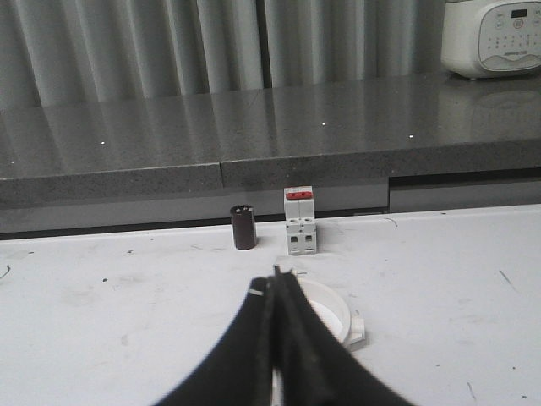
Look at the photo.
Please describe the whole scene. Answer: A blurry dark gripper reaches in from the bottom over a pale, scuffed surface, with a round white object partly hidden behind it. Farther back are a small dark cylinder and a red-and-white block. Behind them is a raised, shiny dark counter with a white appliance at the right and grey vertical folds or panels at the back.
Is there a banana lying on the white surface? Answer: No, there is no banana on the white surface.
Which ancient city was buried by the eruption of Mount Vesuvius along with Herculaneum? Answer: Pompeii
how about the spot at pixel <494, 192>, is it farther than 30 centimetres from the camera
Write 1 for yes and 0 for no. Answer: 1
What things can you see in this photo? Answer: A white appliance, a dark countertop, a small dark cylinder, a small red-and-white block, a round white object, a grey curtain-like backdrop and a dark gripper.
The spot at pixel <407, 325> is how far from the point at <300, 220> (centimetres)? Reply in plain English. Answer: Straight line: 17.1 centimetres.
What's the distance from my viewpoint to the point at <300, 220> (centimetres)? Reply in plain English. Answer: I'd say 50.0 centimetres.
